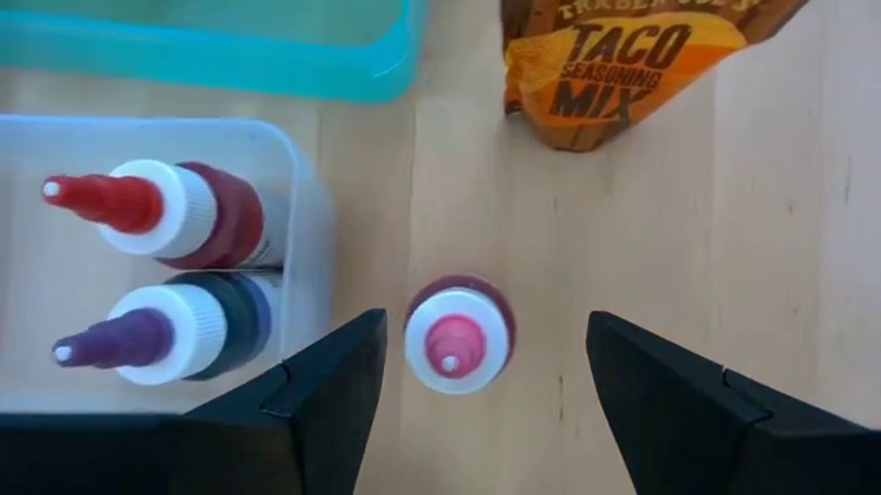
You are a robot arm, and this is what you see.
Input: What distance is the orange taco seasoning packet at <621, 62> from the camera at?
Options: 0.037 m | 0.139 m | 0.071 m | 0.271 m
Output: 0.139 m
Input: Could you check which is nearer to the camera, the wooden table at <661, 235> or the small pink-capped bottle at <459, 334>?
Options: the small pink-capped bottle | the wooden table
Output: the small pink-capped bottle
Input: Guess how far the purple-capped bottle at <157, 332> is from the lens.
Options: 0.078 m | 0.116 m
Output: 0.116 m
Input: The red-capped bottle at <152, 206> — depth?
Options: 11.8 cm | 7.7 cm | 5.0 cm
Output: 11.8 cm
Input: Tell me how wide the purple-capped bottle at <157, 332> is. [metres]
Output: 0.012 m
